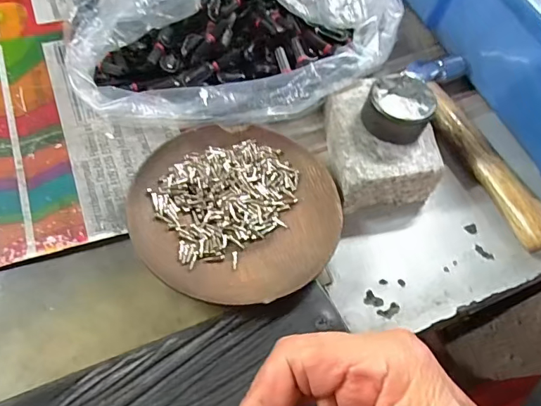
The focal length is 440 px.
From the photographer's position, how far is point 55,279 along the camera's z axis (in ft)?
0.727

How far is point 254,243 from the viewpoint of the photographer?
244 millimetres

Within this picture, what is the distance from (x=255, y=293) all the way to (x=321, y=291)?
36mm

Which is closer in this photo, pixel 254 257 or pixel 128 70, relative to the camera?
pixel 254 257

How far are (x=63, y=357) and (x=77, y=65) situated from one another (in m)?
0.166

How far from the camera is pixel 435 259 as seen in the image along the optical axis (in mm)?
266

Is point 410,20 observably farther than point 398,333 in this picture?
Yes

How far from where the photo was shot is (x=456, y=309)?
250 millimetres

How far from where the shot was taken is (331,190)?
0.842 feet

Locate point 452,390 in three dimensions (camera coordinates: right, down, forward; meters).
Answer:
(0.063, 0.065, 0.159)

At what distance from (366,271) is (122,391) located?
0.142 meters

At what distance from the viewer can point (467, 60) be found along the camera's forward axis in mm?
339

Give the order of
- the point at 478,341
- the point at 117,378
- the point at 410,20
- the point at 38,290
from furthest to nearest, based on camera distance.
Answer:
the point at 478,341 → the point at 410,20 → the point at 38,290 → the point at 117,378

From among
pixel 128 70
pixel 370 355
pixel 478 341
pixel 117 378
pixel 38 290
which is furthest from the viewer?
pixel 478 341

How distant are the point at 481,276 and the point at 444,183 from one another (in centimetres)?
6.3

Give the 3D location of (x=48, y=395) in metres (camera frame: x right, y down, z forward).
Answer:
(-0.098, 0.084, 0.186)

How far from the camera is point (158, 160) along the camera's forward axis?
25.6cm

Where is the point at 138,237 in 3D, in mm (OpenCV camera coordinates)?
(-69, 18, 227)

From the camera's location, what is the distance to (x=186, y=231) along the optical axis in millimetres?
239

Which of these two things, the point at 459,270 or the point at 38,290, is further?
the point at 459,270

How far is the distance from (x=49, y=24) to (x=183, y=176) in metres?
0.183

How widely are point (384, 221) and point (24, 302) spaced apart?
206 millimetres

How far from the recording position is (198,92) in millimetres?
275
